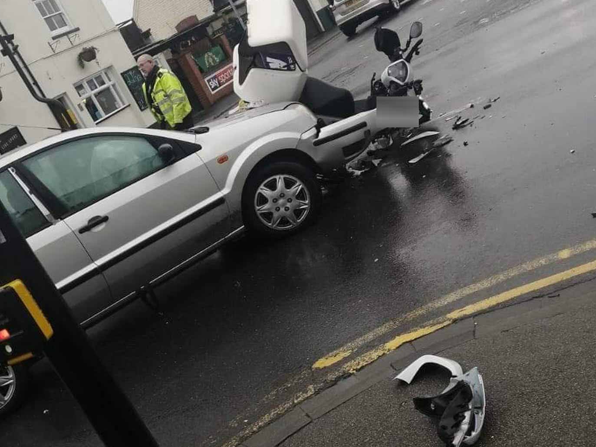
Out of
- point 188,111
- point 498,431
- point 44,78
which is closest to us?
point 498,431

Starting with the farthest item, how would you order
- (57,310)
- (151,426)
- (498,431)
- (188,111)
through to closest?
(188,111), (151,426), (498,431), (57,310)

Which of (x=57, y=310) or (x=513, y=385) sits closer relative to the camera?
(x=57, y=310)

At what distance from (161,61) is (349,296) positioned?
26212 mm

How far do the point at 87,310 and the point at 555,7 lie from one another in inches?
383

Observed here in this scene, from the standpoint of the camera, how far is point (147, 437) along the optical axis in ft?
9.28

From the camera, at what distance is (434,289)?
455 centimetres

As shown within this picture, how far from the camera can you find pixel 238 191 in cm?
586

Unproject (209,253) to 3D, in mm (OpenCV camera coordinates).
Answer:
(-815, 278, 5891)

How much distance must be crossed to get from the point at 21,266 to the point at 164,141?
3.39m

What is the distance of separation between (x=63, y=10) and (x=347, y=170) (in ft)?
62.2

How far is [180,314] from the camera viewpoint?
577 cm

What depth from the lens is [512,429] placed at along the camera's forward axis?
309 centimetres

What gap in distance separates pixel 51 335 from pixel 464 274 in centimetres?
297

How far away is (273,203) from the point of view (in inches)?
238

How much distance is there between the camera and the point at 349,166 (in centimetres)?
778

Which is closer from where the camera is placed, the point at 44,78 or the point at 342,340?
the point at 342,340

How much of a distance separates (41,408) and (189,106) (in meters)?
5.33

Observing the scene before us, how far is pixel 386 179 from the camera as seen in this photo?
6.96 metres

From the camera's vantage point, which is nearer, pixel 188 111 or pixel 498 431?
pixel 498 431

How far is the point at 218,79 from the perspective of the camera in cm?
2885

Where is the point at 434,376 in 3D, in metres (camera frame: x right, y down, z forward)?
(0.79, 0.88, 3.71)

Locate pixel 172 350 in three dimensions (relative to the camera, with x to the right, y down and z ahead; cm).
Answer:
(-102, 104, 523)
